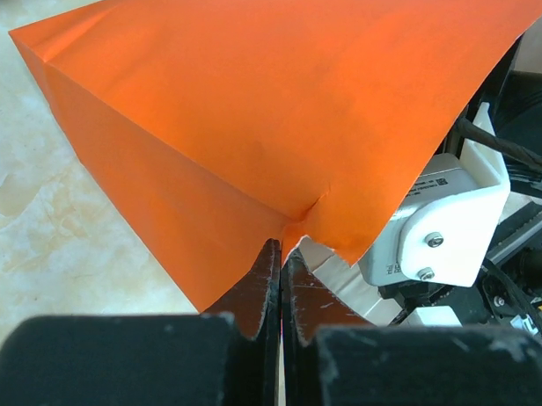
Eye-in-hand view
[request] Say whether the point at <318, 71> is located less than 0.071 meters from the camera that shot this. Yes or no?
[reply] no
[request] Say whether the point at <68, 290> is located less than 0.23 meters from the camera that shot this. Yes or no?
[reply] no
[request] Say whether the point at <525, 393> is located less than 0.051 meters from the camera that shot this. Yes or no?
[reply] yes
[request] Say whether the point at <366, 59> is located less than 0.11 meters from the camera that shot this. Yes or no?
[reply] no
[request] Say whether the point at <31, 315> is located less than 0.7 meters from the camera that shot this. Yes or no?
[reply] yes
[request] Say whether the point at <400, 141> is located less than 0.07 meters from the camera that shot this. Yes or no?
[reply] no
